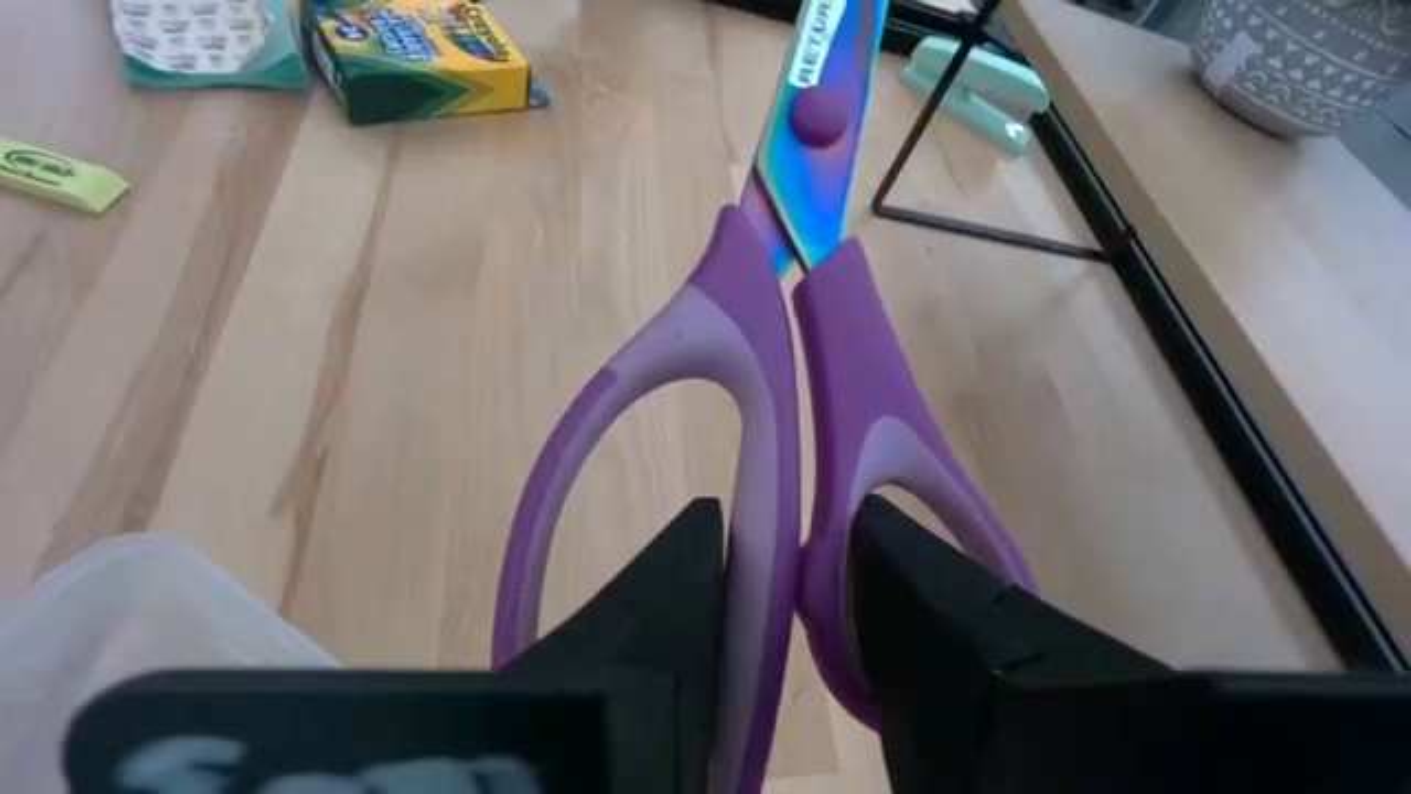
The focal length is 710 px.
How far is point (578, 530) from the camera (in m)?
0.274
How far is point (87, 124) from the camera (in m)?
0.312
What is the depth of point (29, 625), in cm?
18.2
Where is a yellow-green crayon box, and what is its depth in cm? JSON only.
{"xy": [419, 58], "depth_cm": 36.6}
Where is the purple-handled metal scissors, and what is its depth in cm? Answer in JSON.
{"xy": [717, 340], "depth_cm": 10.3}
